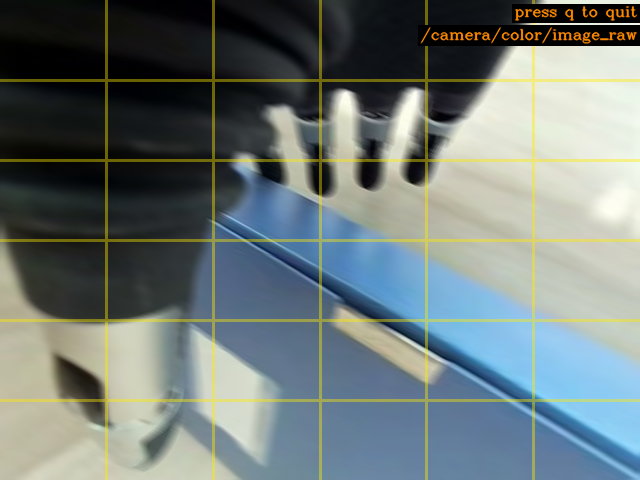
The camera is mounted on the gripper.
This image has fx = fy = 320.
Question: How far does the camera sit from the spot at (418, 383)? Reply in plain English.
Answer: Relative to the camera, the spot at (418, 383) sits at a depth of 0.097 metres.

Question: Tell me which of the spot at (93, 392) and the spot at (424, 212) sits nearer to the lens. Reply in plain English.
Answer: The nearer to the camera, of the spot at (93, 392) and the spot at (424, 212), is the spot at (93, 392).

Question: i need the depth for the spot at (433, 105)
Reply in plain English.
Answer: The depth at the spot at (433, 105) is 0.113 metres.

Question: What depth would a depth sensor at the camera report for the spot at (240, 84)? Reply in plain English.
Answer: The spot at (240, 84) appears at a camera distance of 0.051 metres.

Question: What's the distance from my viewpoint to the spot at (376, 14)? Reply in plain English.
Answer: The range from the camera to the spot at (376, 14) is 0.064 metres.

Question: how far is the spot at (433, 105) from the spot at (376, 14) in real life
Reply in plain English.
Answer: The distance from the spot at (376, 14) to the spot at (433, 105) is 0.056 metres.

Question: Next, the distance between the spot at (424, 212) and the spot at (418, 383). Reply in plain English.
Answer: The straight-line distance between the spot at (424, 212) and the spot at (418, 383) is 0.160 metres.

